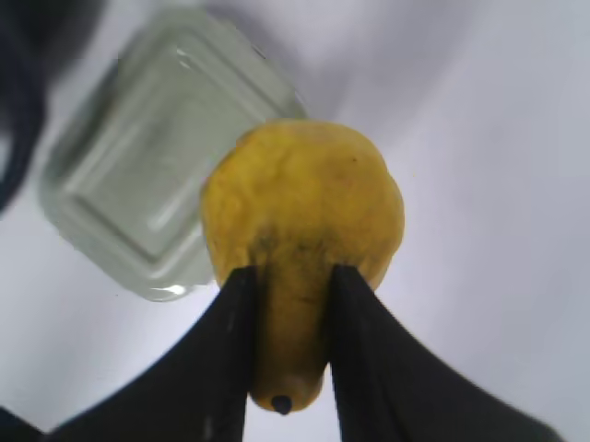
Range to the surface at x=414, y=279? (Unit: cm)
30.7 centimetres.
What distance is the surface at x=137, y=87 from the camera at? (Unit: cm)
23.5 centimetres.
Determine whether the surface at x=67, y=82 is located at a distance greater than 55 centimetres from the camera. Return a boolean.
False
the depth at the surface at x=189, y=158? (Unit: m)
0.241 metres.
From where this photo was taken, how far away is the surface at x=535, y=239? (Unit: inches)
11.7 inches.
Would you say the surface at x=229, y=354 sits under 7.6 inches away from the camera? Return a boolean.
True
